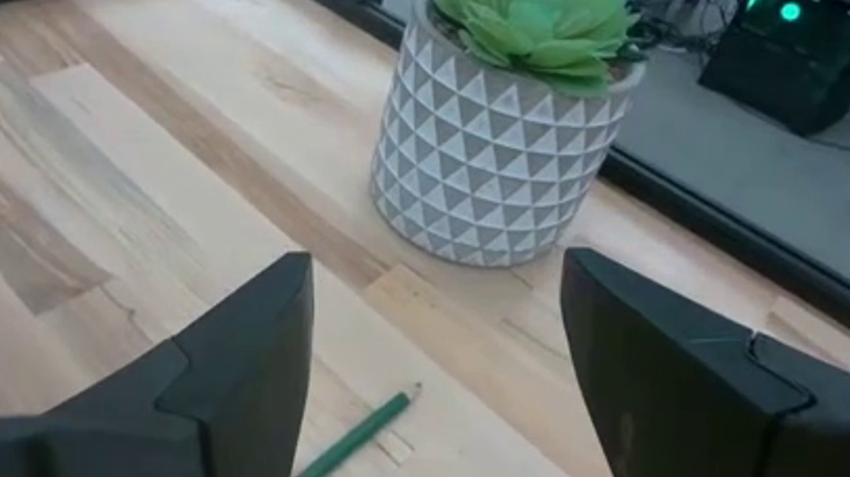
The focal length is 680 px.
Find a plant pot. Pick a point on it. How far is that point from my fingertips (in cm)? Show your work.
Where the fingertips would meet: at (441, 270), depth ≈ 10.9 cm
Plant pot: at (490, 143), depth ≈ 34.6 cm
Forward = object depth - fingertip depth = 34.6 - 10.9 = 23.7 cm
Right of the fingertips ≈ 4.8 cm
Down from the fingertips ≈ -2.4 cm
Total distance = √(forward² + right² + down²) = √(23.7² + 4.8² + (-2.4)²) = 24.3 cm
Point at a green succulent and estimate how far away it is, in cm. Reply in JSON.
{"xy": [543, 24], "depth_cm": 32.7}
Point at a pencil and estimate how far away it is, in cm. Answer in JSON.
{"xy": [365, 432], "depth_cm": 30.2}
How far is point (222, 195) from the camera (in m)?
0.409
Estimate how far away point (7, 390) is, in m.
0.286
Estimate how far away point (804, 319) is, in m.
0.425
